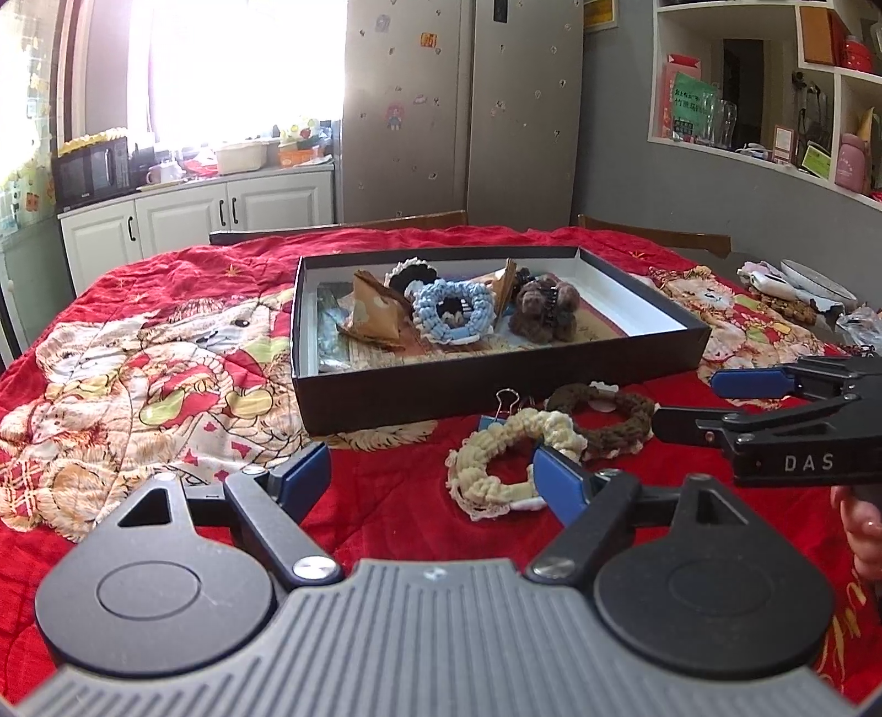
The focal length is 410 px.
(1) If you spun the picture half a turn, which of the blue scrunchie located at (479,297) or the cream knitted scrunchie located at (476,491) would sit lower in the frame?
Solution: the blue scrunchie
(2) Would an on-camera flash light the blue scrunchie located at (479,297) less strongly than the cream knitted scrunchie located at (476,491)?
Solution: yes
